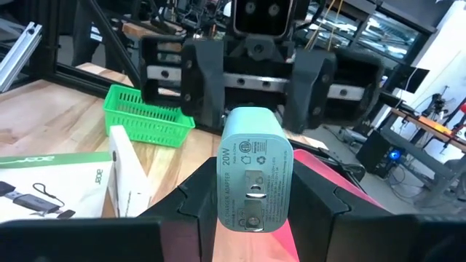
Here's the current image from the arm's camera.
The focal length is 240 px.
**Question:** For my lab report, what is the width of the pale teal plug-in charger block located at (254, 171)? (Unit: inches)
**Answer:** around 1.1 inches

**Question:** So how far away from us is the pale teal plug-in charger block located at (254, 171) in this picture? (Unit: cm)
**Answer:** around 8.9 centimetres

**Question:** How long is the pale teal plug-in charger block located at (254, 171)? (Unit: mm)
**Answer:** around 55 millimetres

